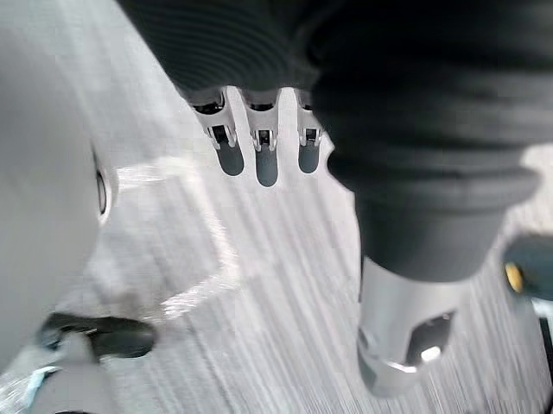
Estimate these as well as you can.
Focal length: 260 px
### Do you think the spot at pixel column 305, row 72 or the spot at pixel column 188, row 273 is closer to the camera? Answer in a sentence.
That's the spot at pixel column 305, row 72.

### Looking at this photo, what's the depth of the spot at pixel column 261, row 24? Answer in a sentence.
I'd estimate 5.6 centimetres.

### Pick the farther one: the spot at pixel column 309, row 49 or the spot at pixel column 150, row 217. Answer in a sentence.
The spot at pixel column 150, row 217 is the farther one.

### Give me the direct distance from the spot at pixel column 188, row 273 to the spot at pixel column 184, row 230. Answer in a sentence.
It's about 9.1 centimetres.

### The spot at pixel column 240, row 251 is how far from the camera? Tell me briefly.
60.0 centimetres, roughly.

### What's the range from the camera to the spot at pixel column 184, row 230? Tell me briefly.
About 54.5 centimetres.

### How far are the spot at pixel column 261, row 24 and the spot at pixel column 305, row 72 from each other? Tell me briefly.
About 1.3 centimetres apart.

